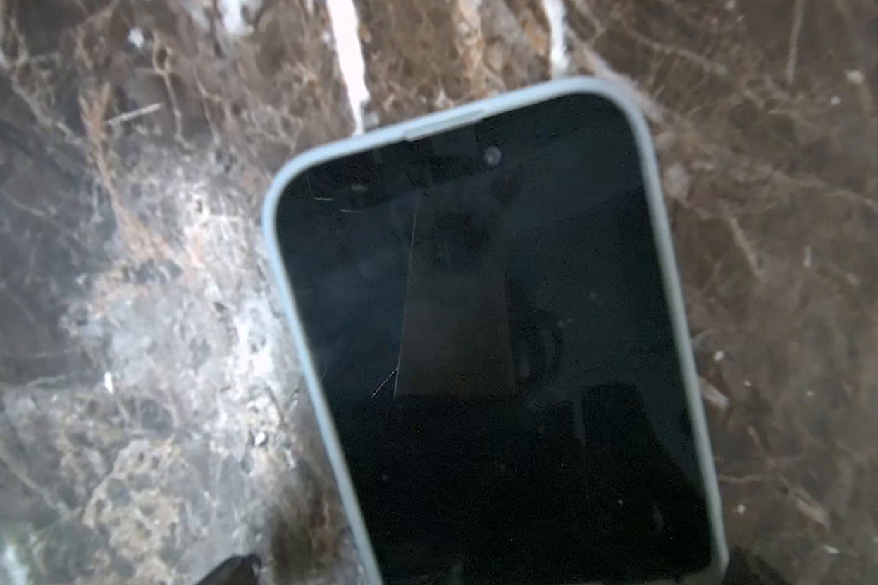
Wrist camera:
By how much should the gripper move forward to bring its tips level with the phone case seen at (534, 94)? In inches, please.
The phone case seen at (534, 94) is 1.4 in ahead.
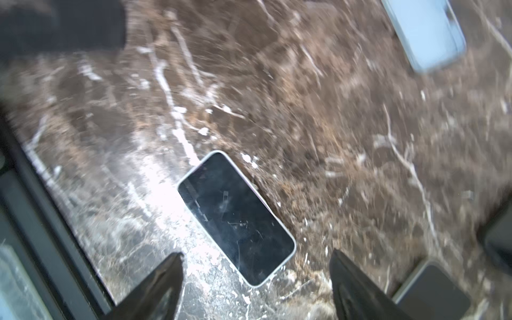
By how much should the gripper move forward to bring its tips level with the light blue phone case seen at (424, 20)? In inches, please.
The light blue phone case seen at (424, 20) is 9.3 in ahead.
